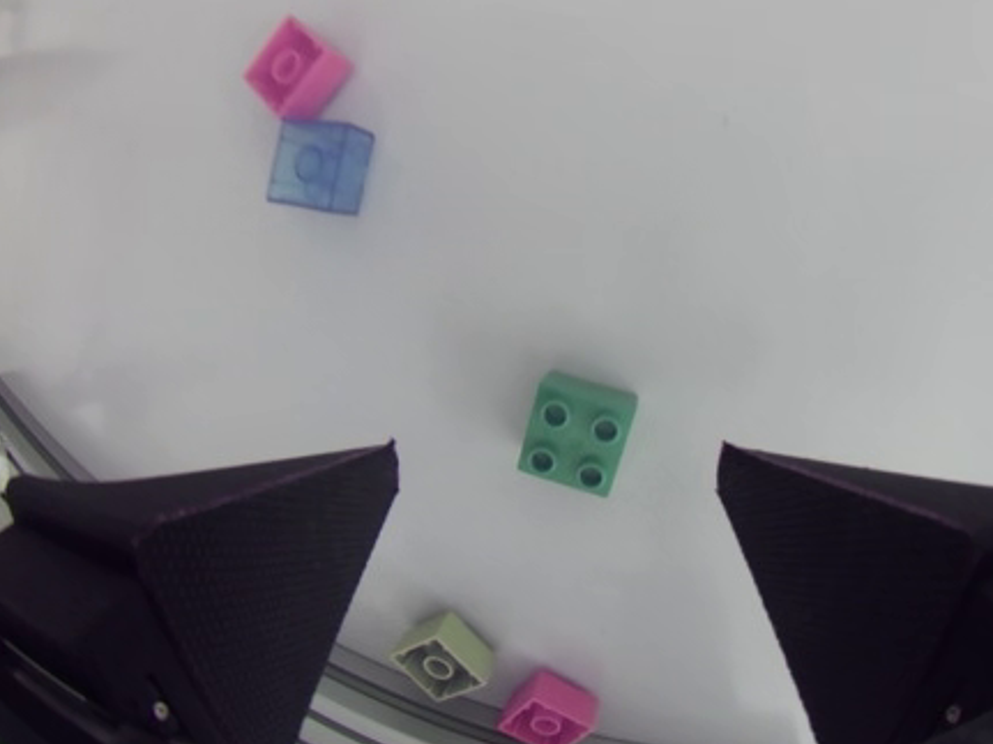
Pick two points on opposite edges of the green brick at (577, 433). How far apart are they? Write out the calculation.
Physical size: about 3.0 cm
Edges: (531, 420), (623, 447)
Apparent size = sqrt((623 - 531)^2 + (447 - 420)^2) = 96 px
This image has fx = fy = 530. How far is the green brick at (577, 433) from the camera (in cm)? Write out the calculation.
Depth = focal length * physical size / apparent size = 530 * 3.0 / 96 = 16.6 cm
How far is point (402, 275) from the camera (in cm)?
18.5
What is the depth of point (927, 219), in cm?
15.2
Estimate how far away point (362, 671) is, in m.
0.205
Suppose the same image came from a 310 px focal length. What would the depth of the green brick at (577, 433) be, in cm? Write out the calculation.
Depth = focal length * physical size / apparent size = 310 * 3.0 / 96 = 9.7 cm
